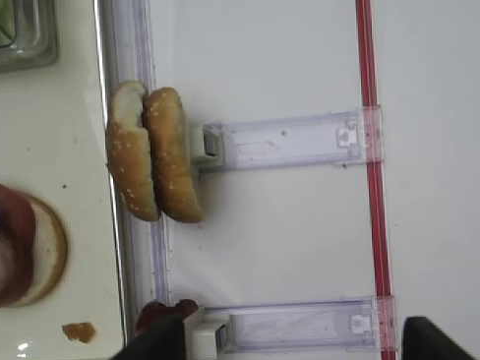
Since the red strip seen at (363, 29) won't move, the pale bottom bun seen at (50, 241) must go to the right in the image to meet it.
For the red strip seen at (363, 29) versus the pale bottom bun seen at (50, 241) in the camera frame, the vertical direction is up.
